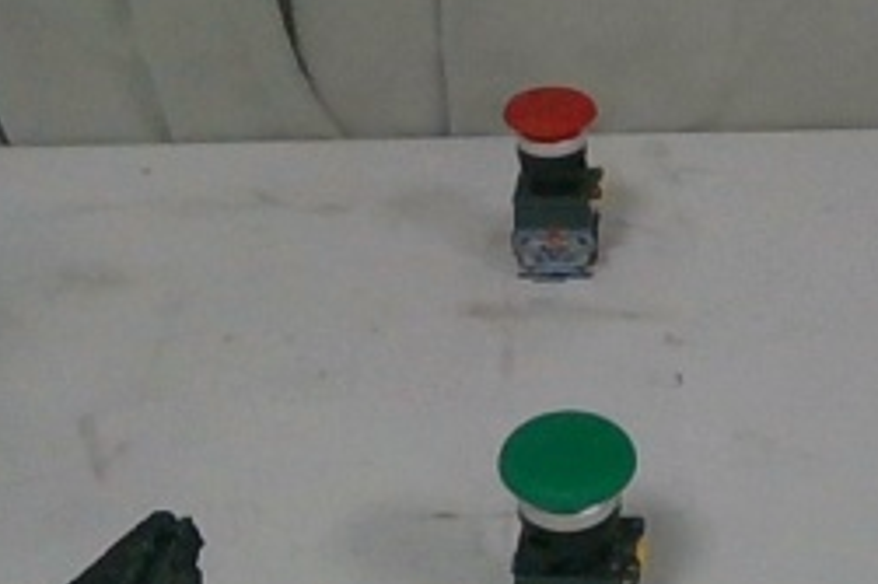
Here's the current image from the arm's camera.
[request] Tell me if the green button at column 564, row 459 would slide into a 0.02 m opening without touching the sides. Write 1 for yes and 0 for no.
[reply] 0
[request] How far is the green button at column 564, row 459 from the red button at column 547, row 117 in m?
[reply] Approx. 0.214 m
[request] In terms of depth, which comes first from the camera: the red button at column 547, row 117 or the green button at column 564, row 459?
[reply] The green button
